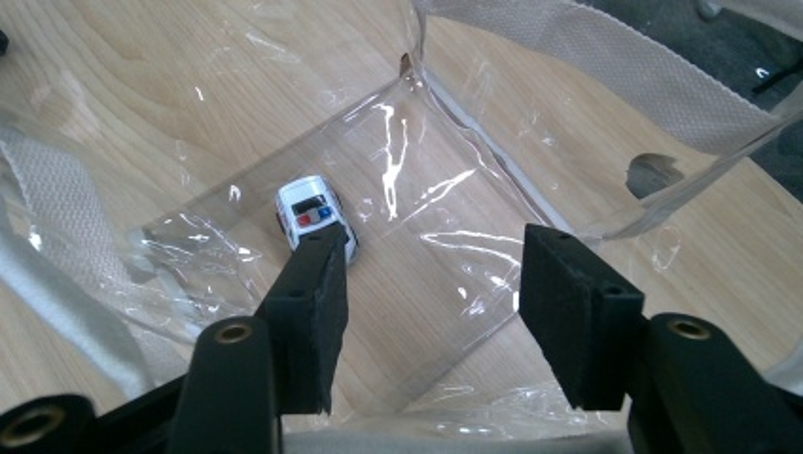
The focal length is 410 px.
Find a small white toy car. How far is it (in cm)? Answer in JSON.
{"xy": [307, 201], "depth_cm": 24.8}
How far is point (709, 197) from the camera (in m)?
0.33
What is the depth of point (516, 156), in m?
0.32
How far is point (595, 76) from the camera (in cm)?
18.2
